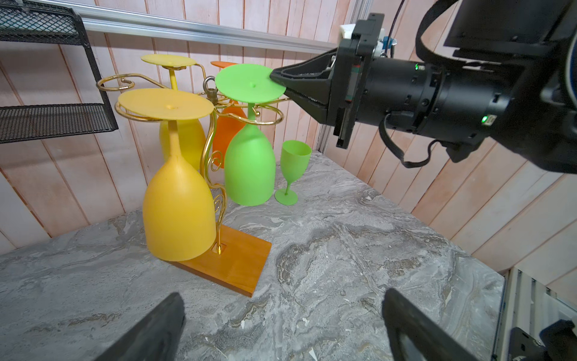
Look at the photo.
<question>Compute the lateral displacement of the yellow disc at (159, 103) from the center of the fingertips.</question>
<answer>Left 107mm.</answer>
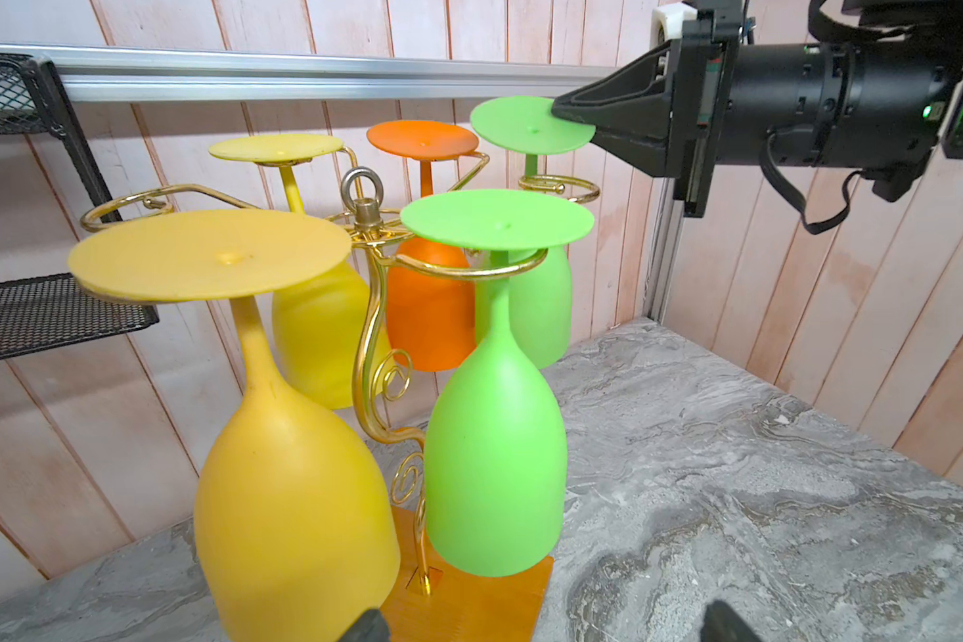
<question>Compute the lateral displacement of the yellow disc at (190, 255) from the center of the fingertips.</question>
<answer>Left 109mm.</answer>
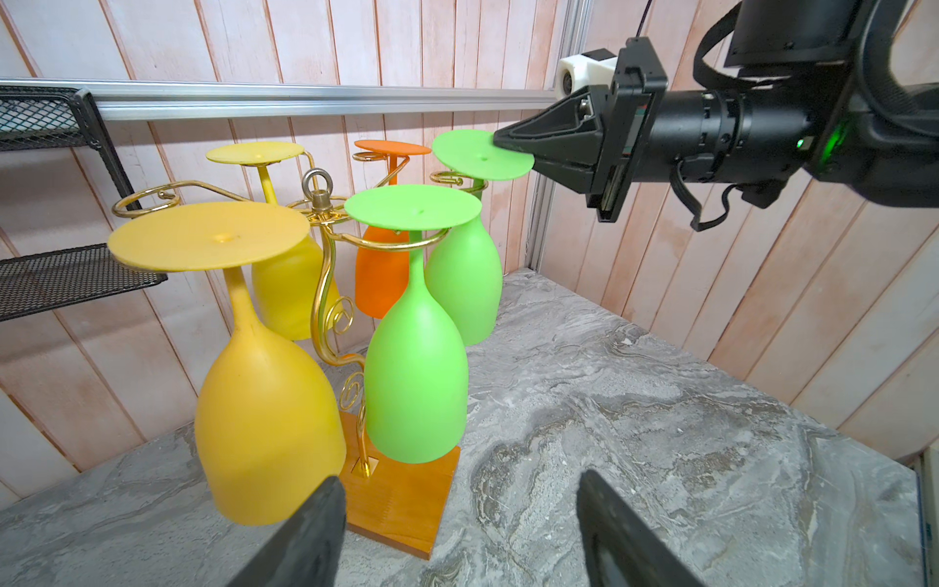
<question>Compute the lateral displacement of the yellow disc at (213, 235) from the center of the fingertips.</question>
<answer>Left 112mm.</answer>
